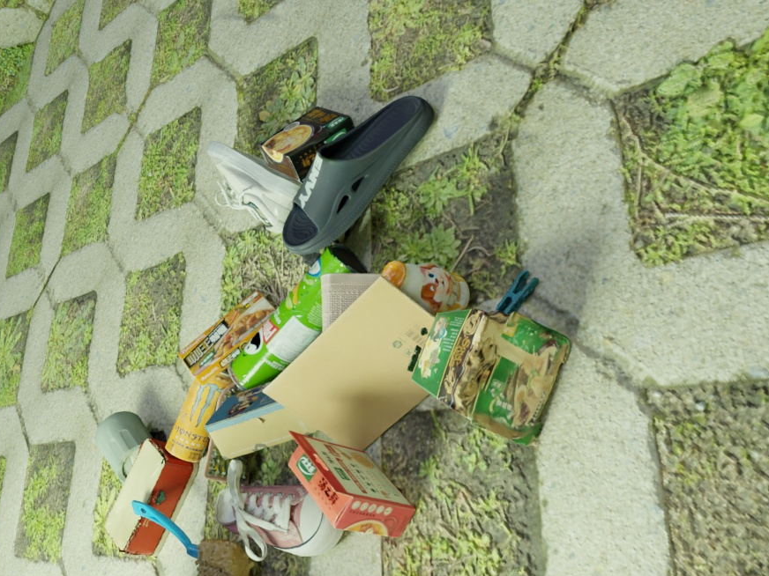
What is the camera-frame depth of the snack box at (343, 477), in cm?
90.5
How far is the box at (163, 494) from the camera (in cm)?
124.9
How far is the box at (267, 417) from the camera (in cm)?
103.7
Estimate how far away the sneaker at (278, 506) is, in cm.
102.2
